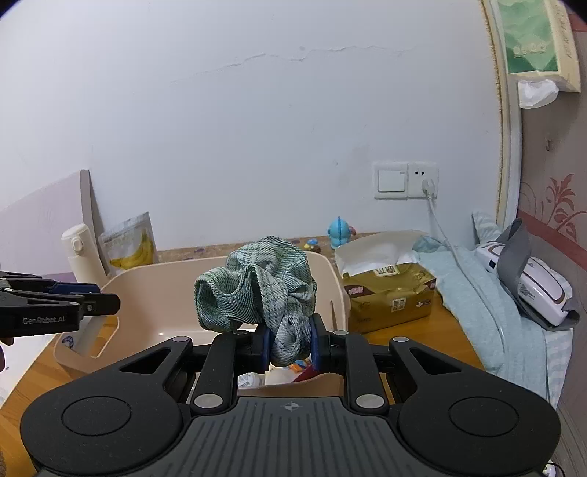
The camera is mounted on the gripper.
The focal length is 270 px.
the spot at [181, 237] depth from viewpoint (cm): 71
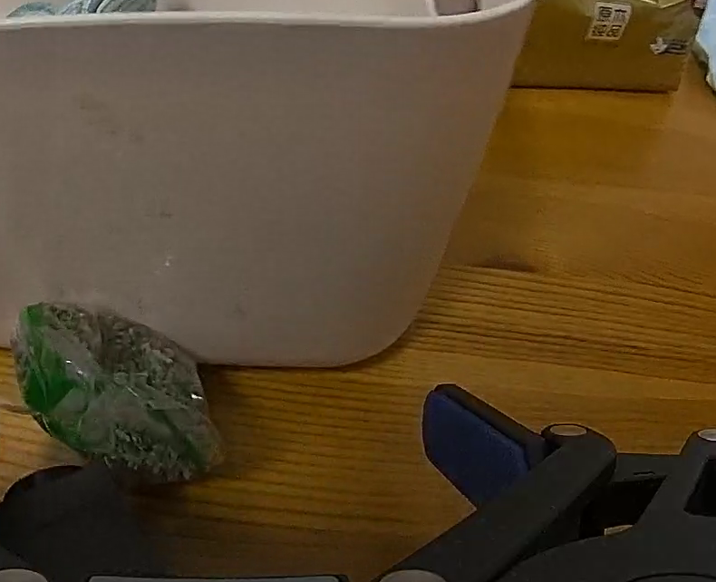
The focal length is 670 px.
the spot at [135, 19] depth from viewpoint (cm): 9
